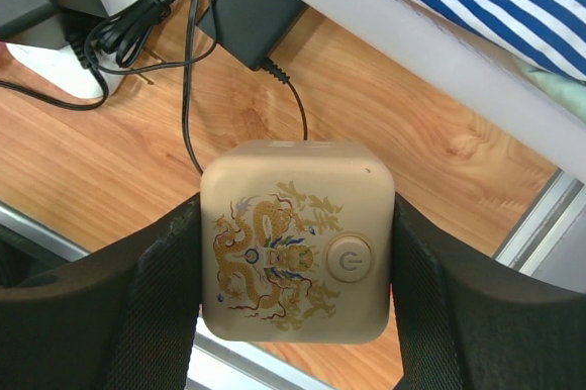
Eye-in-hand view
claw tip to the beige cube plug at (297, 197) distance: 3.7 centimeters
